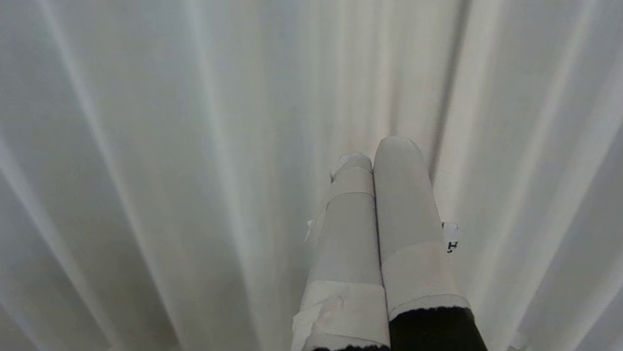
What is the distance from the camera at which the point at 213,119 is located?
0.626m

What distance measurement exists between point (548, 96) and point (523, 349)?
2.748ft

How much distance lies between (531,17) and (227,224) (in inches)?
22.73

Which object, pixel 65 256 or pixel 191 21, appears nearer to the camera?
pixel 191 21

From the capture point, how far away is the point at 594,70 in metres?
0.581

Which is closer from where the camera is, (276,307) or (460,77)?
(460,77)

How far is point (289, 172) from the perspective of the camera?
2.250ft

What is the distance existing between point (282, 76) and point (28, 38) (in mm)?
339

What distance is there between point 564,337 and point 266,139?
0.882 metres

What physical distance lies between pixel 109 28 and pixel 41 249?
57.3cm

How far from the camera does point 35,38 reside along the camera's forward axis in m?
0.580

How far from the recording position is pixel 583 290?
0.863 m

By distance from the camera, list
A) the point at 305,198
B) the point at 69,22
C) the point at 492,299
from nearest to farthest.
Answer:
1. the point at 69,22
2. the point at 305,198
3. the point at 492,299

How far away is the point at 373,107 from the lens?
1.885ft

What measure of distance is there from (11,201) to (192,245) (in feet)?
1.125

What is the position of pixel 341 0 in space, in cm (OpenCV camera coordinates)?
(3.6, -20.4, 48.9)

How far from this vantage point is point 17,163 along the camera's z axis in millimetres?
712

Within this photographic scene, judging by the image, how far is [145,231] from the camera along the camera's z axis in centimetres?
74.5

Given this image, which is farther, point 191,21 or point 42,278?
point 42,278

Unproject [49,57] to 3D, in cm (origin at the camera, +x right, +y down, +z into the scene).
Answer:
(-35.9, -16.2, 59.8)

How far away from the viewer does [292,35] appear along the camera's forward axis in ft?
1.796

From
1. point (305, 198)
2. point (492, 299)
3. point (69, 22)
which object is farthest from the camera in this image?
point (492, 299)

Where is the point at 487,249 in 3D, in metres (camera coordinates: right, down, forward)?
(0.356, 0.148, 0.809)
